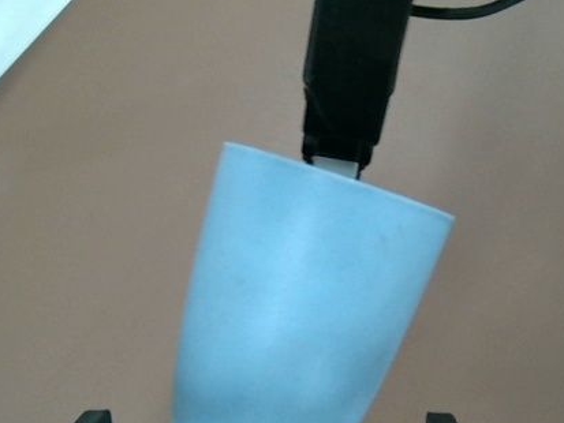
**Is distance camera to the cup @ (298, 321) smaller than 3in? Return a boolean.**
False

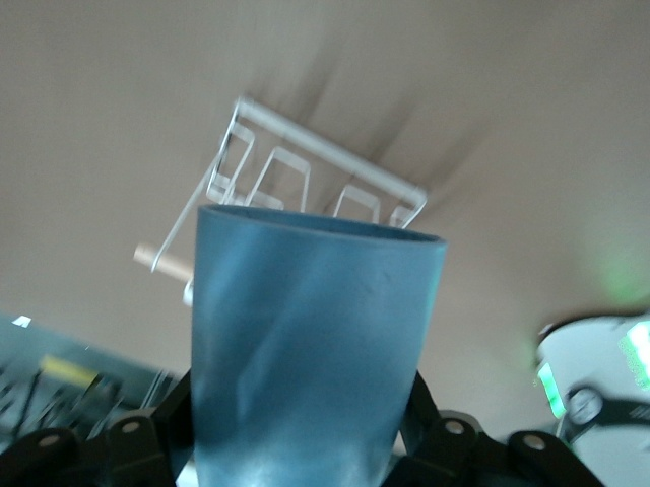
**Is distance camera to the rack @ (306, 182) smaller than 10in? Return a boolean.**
False

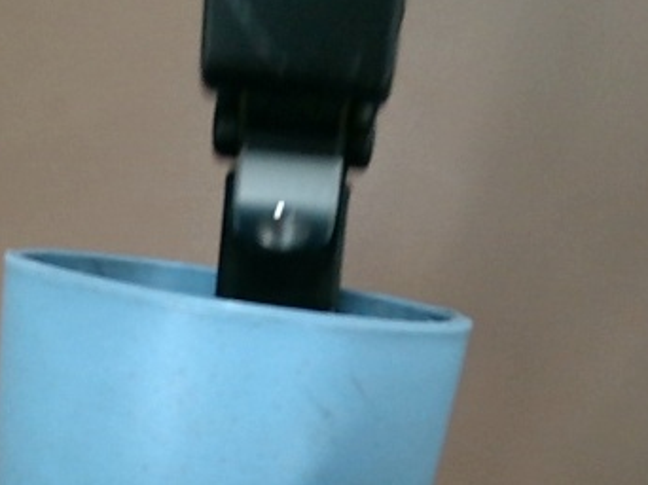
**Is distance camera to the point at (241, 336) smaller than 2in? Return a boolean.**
False

